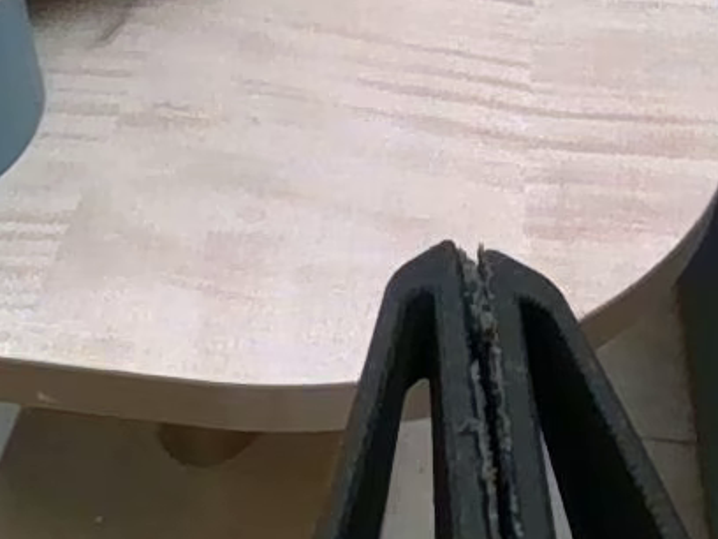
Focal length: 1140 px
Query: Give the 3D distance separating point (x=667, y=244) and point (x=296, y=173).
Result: 4.4in
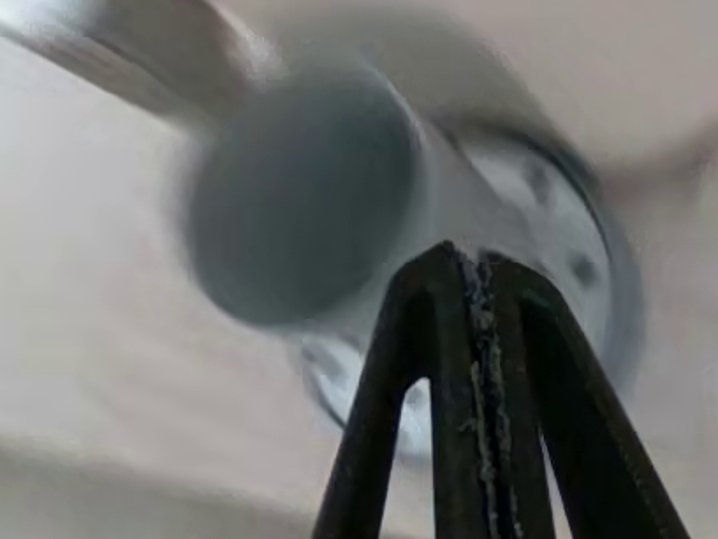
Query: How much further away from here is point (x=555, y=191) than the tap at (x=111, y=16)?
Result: 6.9in
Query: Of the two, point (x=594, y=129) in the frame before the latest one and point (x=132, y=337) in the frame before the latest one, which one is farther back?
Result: Point (x=594, y=129) in the frame before the latest one
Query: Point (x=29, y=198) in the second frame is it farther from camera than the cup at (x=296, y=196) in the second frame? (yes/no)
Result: Yes
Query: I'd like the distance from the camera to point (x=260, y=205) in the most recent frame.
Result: 13.1in
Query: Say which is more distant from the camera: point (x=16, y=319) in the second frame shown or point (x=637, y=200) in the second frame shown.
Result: Point (x=16, y=319) in the second frame shown
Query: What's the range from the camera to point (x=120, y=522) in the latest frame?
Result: 57.4in
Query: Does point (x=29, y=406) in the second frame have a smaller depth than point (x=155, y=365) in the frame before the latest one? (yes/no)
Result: No
